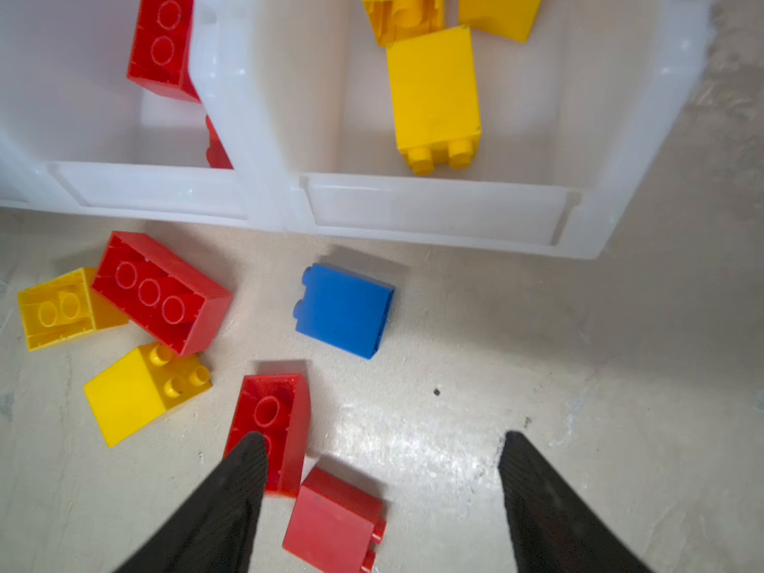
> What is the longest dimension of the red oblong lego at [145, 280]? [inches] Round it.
About 3 in
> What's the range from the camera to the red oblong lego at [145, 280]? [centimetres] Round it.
About 18 cm
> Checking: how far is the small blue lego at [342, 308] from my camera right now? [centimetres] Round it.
About 16 cm
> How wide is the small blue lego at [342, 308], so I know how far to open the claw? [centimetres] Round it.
About 4 cm
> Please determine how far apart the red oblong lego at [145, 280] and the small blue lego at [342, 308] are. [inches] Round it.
About 4 in
